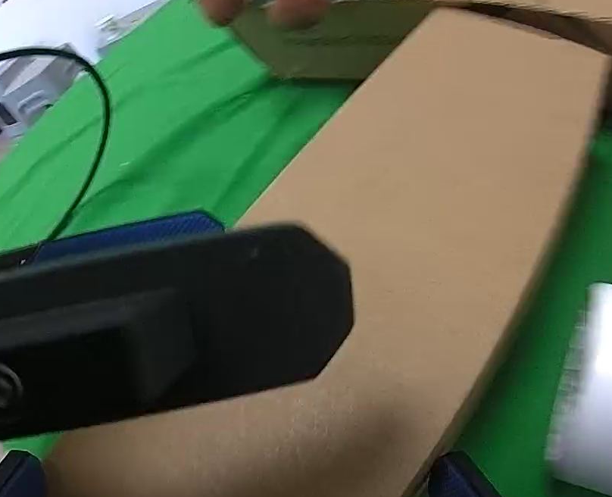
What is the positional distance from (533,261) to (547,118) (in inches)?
2.45

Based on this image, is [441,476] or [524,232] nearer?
[441,476]

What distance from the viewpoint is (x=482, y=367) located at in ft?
0.362

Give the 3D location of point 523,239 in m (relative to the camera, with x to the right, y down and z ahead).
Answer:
(0.063, -0.004, 0.125)

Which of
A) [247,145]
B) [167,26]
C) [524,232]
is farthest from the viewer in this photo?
[167,26]

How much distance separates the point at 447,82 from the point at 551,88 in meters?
0.042

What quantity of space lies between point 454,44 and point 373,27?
70 millimetres

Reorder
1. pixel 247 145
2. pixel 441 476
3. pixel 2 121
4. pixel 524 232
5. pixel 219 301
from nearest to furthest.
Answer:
pixel 219 301
pixel 441 476
pixel 524 232
pixel 247 145
pixel 2 121

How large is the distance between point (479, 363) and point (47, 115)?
53.7cm

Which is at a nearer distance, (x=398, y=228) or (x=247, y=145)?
(x=398, y=228)

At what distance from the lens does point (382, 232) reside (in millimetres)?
138

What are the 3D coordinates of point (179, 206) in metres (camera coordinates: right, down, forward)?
(-0.074, -0.026, 0.271)

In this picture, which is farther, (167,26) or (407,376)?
(167,26)

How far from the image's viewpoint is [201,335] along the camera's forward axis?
2.56 inches

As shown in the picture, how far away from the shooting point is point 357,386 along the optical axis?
0.115m

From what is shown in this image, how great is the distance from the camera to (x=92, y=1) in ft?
5.886

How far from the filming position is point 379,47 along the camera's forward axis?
0.251m

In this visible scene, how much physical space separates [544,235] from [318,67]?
209mm

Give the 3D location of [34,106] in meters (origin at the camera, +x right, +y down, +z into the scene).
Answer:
(-1.158, -0.677, 1.757)

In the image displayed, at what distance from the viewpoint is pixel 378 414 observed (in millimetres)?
111

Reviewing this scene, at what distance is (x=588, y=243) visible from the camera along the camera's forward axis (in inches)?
7.07

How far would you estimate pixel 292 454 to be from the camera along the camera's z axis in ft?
0.356
